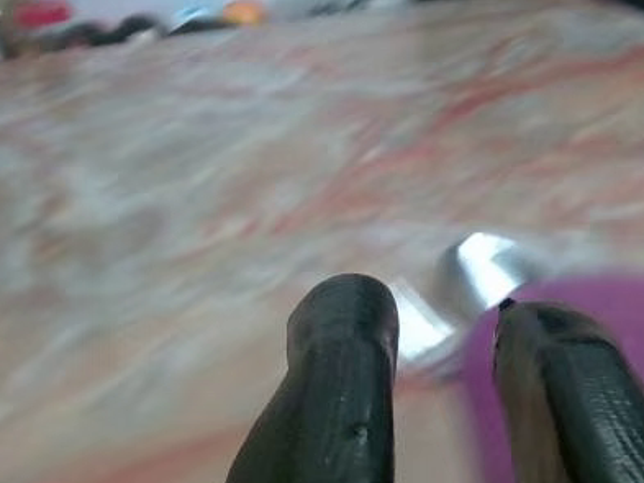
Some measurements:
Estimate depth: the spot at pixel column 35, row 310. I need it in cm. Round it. 35 cm
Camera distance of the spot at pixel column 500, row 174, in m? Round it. 0.41 m
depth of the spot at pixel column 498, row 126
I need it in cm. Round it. 48 cm
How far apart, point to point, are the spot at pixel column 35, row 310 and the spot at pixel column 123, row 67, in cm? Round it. 55 cm
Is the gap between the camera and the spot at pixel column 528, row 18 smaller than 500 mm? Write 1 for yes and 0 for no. 0
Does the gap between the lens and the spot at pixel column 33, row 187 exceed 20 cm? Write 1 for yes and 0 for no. 1
